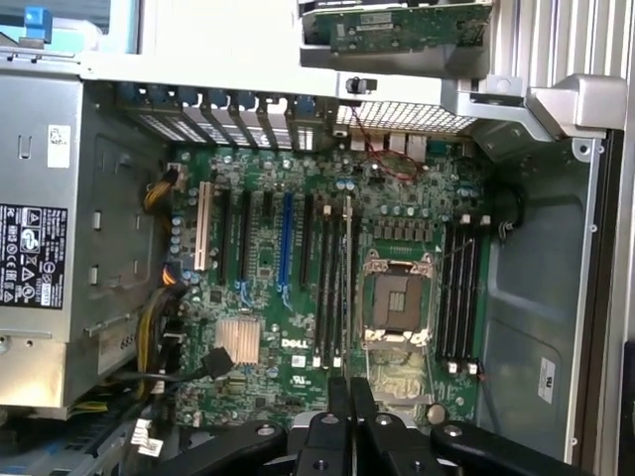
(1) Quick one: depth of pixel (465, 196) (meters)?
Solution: 0.395m
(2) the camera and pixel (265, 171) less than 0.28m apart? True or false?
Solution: false
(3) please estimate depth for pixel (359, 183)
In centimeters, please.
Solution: 39.3cm
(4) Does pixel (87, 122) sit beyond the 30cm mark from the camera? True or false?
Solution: false
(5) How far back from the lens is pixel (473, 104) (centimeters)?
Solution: 25.7cm
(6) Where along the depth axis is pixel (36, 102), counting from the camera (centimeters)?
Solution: 23.9cm
